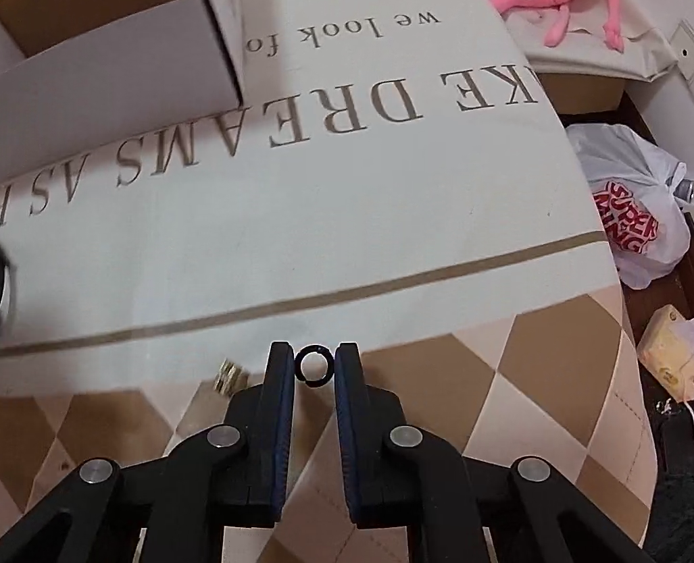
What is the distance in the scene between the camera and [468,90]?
0.606ft

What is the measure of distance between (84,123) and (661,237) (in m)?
0.638

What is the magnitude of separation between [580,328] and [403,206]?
8.8cm

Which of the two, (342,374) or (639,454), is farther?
(639,454)

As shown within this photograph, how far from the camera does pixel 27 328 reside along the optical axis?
0.502 ft

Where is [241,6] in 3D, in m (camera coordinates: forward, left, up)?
(0.214, 0.064, 0.173)

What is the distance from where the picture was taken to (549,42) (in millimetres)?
510

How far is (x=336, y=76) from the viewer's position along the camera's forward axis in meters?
0.189

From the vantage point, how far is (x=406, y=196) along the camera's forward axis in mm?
167

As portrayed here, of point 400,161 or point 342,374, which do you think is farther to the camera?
point 400,161

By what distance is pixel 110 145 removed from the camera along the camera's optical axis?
0.601ft

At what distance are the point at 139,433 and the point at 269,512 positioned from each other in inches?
4.01

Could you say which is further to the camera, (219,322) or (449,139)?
(449,139)

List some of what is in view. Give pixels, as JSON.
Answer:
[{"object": "small black ring", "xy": [314, 366]}]

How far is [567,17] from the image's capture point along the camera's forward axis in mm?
550

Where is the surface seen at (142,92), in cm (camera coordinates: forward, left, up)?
(15.8, 9.2, 8.5)

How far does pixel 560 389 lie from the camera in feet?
0.461

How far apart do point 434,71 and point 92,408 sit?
22.3 cm
